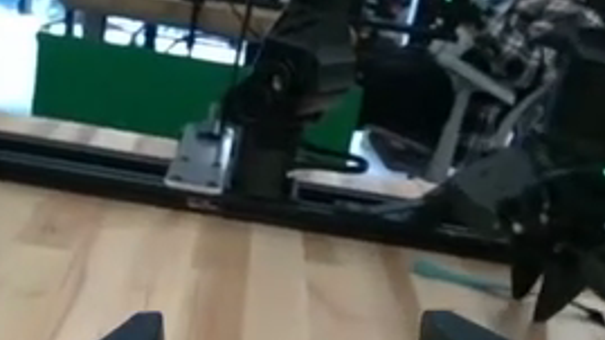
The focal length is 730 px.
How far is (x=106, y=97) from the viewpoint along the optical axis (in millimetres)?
1828

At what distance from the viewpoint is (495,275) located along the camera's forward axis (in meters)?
0.625

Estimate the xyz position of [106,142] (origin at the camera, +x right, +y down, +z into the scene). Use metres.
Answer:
(-0.201, -0.027, 0.731)

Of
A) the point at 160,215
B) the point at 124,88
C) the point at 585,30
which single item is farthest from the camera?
the point at 124,88

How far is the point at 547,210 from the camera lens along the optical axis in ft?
1.644

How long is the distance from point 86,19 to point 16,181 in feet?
4.861

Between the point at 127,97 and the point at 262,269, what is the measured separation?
1.369 meters

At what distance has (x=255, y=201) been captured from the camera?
0.628 m

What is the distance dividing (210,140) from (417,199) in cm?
21.1

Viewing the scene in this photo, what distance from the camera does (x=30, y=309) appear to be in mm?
434

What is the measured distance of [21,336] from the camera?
0.405 metres

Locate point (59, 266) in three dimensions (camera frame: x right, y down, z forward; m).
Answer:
(-0.169, 0.067, 0.489)

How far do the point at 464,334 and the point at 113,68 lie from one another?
5.863 feet

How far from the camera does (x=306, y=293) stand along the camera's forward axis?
52.8cm

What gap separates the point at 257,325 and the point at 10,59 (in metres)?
3.366

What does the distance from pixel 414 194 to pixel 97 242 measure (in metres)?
0.331

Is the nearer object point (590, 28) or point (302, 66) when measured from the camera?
point (590, 28)

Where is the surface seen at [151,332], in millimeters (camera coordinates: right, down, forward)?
(-20, 22, 95)

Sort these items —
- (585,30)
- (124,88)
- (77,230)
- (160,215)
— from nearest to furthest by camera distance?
(585,30), (77,230), (160,215), (124,88)

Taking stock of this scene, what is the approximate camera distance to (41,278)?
47.1 centimetres

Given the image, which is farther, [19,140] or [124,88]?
[124,88]

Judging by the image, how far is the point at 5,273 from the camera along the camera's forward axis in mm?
464

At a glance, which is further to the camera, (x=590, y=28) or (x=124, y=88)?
(x=124, y=88)
